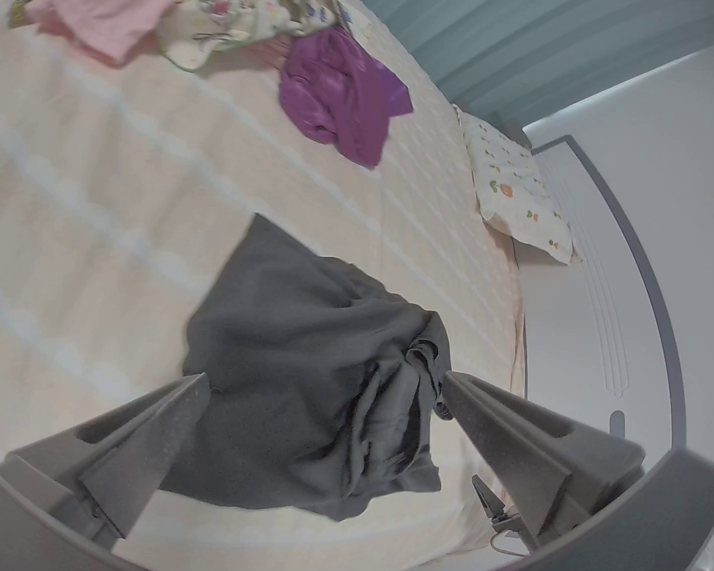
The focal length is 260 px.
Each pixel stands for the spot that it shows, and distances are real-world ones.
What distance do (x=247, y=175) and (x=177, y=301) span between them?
11.6 centimetres

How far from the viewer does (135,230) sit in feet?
0.385

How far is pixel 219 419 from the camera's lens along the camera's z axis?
132mm

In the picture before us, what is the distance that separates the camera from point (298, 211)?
219 mm

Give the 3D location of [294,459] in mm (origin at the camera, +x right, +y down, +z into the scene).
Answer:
(-40, 122, 158)

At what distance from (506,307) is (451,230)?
14.66 inches

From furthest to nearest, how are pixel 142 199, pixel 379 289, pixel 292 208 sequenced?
pixel 379 289
pixel 292 208
pixel 142 199

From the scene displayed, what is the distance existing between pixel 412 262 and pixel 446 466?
29.2cm

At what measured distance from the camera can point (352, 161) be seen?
0.971 ft

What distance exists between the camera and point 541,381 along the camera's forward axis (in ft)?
2.055

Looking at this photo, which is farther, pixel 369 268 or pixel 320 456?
pixel 369 268

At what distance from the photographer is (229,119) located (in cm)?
17.9

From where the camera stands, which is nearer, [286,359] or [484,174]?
[286,359]

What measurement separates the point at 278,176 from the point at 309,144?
0.069 meters

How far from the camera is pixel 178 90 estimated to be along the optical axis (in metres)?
0.145

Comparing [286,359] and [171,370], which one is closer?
[171,370]

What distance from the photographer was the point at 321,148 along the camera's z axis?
0.261 metres

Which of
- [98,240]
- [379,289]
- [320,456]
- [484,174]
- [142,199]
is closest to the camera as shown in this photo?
[98,240]

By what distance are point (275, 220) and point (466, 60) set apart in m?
1.535

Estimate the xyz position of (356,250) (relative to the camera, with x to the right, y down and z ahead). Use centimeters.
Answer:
(0.0, -3.6, 26.6)

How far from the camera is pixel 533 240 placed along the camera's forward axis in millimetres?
694

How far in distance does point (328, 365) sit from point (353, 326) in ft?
0.129

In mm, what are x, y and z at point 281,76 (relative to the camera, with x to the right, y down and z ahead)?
(-83, -243, 231)
